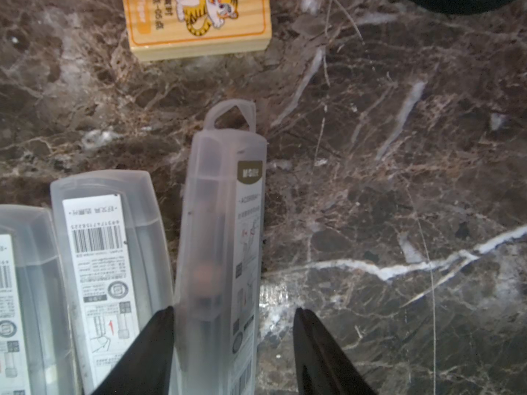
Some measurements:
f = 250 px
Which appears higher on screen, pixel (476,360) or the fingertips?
the fingertips
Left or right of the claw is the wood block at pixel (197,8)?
left
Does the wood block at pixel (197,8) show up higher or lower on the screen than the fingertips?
higher
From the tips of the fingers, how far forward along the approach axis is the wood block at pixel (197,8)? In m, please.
0.061
